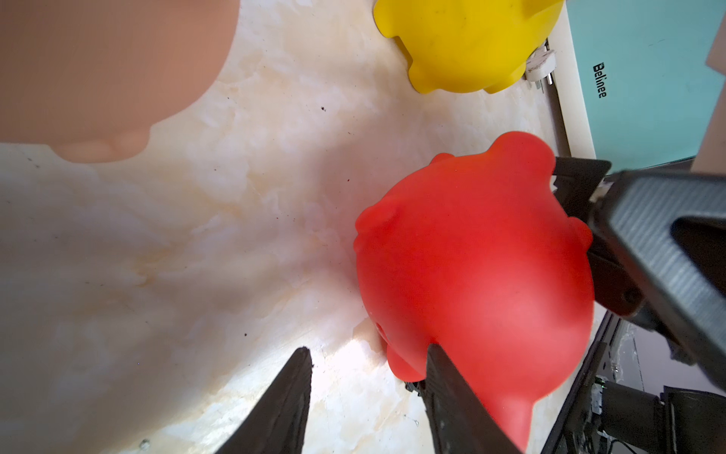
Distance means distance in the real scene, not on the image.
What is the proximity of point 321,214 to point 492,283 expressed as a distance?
0.317 ft

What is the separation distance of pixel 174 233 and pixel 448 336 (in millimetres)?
119

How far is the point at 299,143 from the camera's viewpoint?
0.483ft

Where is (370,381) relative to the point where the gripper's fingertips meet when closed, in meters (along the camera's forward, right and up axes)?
(0.064, 0.003, -0.046)

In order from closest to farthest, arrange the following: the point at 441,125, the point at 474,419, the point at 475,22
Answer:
the point at 474,419 < the point at 475,22 < the point at 441,125

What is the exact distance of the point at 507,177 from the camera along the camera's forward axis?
104 mm

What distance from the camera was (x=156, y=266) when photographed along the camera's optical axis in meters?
0.104

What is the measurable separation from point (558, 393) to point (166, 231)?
1.422 ft

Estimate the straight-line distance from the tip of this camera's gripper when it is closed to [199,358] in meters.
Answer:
0.074

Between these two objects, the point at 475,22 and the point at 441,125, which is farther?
the point at 441,125

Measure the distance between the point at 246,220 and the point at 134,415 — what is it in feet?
0.264

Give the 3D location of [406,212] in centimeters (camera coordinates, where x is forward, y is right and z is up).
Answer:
(10.9, 1.8, 0.2)

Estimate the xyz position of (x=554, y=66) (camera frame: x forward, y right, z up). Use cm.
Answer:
(33.4, 24.8, 18.6)

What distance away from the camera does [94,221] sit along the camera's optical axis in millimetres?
95

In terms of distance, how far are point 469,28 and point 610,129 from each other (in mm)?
356

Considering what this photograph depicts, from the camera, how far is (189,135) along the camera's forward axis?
115 mm

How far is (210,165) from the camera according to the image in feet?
0.391

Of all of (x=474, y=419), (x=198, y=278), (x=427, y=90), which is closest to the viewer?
(x=474, y=419)

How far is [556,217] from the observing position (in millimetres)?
97

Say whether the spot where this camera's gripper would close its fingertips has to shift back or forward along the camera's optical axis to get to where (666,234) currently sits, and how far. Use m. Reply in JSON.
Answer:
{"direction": "back", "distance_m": 0.031}

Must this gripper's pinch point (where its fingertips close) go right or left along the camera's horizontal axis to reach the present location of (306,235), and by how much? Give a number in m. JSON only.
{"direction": "left", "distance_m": 0.033}

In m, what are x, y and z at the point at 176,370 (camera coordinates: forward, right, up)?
(0.105, -0.078, -0.059)

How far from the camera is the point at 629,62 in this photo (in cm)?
33.9

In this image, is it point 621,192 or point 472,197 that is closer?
point 621,192

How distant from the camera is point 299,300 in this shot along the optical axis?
0.452ft

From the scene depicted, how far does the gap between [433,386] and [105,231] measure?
0.131 m
